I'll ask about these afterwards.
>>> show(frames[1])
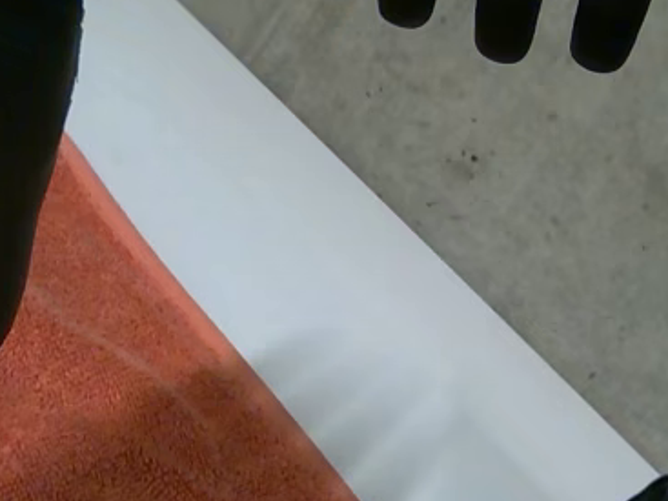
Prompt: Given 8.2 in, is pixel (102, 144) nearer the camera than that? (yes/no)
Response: No.

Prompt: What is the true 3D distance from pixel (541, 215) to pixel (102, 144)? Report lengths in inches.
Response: 13

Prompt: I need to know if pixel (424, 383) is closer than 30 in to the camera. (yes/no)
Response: Yes.

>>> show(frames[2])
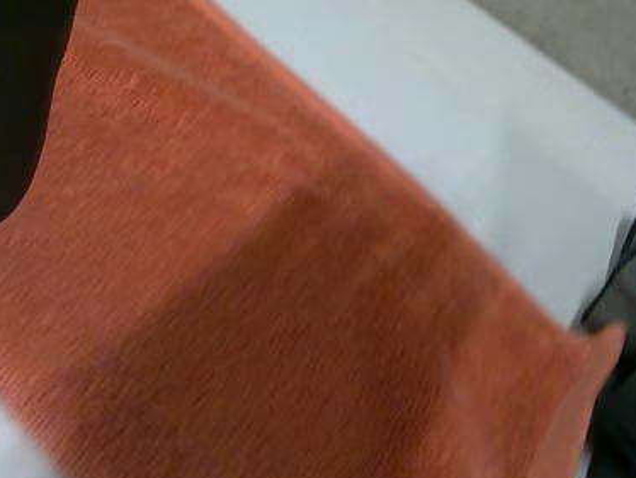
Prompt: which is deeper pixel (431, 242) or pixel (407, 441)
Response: pixel (431, 242)

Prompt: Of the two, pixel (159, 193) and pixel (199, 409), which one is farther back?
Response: pixel (159, 193)

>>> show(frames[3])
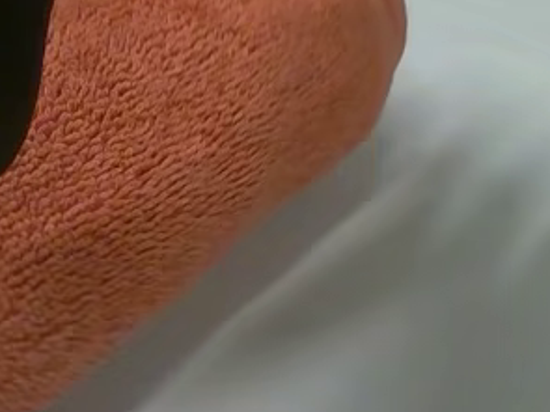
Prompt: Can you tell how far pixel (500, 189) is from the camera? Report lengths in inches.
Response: 12

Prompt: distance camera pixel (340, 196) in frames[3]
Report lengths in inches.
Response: 11

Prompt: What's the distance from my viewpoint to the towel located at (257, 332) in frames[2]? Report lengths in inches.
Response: 9

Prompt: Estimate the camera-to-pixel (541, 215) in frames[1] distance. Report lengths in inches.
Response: 22

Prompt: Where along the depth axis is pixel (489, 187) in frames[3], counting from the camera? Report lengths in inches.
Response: 12

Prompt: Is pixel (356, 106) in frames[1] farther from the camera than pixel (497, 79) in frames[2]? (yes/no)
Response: Yes.

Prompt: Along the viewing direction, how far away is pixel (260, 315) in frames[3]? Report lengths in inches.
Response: 10

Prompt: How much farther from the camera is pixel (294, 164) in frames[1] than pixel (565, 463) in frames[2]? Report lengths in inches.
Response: 12

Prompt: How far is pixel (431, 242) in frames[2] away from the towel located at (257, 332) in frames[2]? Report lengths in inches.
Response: 4

